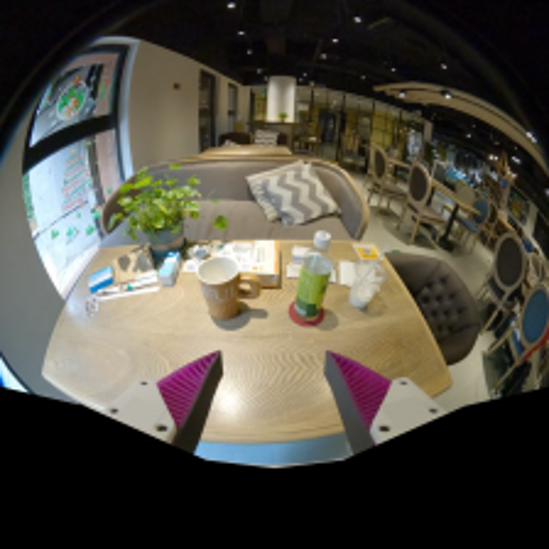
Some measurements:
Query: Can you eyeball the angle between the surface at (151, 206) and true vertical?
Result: 46 degrees
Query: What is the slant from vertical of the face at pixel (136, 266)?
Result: 64 degrees
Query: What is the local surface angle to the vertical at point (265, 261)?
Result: 90 degrees
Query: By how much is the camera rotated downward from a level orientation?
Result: 42 degrees
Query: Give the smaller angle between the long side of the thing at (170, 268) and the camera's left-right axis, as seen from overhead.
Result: 88 degrees
